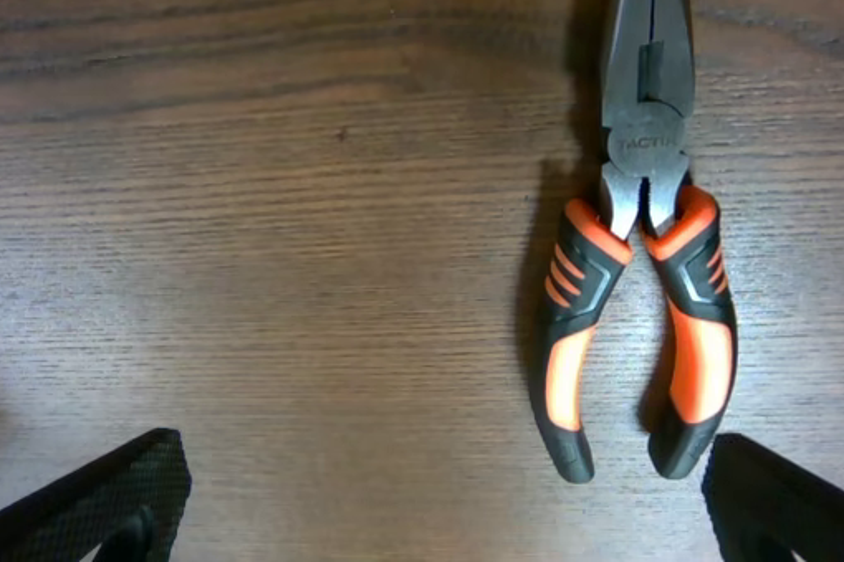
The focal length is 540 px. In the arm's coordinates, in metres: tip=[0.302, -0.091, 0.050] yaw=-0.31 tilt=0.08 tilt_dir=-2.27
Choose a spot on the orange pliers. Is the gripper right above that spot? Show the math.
Orange pliers: at (651, 199)
Going straight down, the gripper lands at: (453, 282)
Gap right in the image ≈ 0.045 m
Gap up in the image ≈ 0.031 m
Image right, in the arm's axes = (cos(yaw), sin(yaw)) = (cos(-0.31), sin(-0.31)) = (0.952, -0.305)
Image up, in the arm's axes = (-sin(yaw), cos(yaw)) = (0.305, 0.952)
Move = gap right × image right + gap up × image up = 0.045 × (0.952, -0.305) + 0.031 × (0.305, 0.952) = (0.052, 0.016) m
Goal = tip + move = (0.302, -0.091) + (0.052, 0.016) = (0.354, -0.075) m
Distance to move = √(0.052² + 0.016²) = 0.054 m
Lined up (within 0.02 m)? 0.054 ≥ 0.02, so no
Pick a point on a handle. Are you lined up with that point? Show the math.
Handle: at (591, 253)
Going straight down, the gripper lands at: (453, 282)
Gap right in the image ≈ 0.032 m
Gap up in the image ≈ 0.019 m
Image right, in the arm's axes = (cos(yaw), sin(yaw)) = (cos(-0.31), sin(-0.31)) = (0.952, -0.305)
Image up, in the arm's axes = (-sin(yaw), cos(yaw)) = (0.305, 0.952)
Move = gap right × image right + gap up × image up = 0.032 × (0.952, -0.305) + 0.019 × (0.305, 0.952) = (0.036, 0.008) m
Goal = tip + move = (0.302, -0.091) + (0.036, 0.008) = (0.338, -0.083) m
Distance to move = √(0.036² + 0.008²) = 0.037 m
Lined up (within 0.02 m)? 0.037 ≥ 0.02, so no
